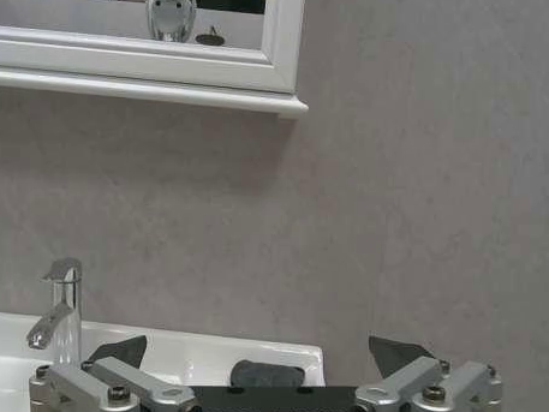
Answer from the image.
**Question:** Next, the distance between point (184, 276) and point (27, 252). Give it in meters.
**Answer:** Estimated: 0.259 m.

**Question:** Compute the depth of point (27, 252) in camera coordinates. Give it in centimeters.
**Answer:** 72.3 cm or so.

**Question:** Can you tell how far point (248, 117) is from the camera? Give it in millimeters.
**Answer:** Around 698 mm.

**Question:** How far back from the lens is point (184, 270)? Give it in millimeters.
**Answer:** Roughly 733 mm.

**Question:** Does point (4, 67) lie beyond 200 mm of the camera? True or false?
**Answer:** true

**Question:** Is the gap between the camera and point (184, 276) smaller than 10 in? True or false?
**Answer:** false

